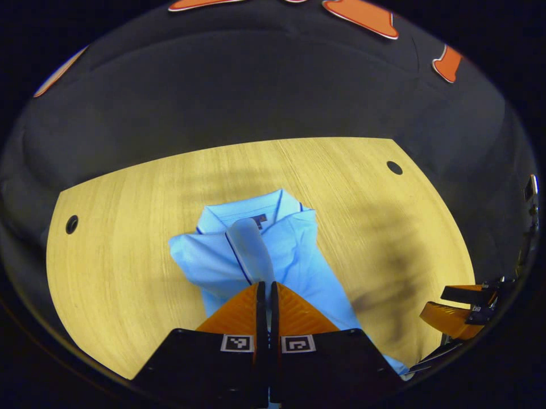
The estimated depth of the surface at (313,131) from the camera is 410 millimeters.
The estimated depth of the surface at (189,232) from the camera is 270 millimeters.
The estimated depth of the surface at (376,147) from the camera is 453 millimeters.
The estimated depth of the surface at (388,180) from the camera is 378 millimeters.
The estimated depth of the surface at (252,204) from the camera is 301 millimeters.
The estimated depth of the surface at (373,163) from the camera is 409 millimeters.
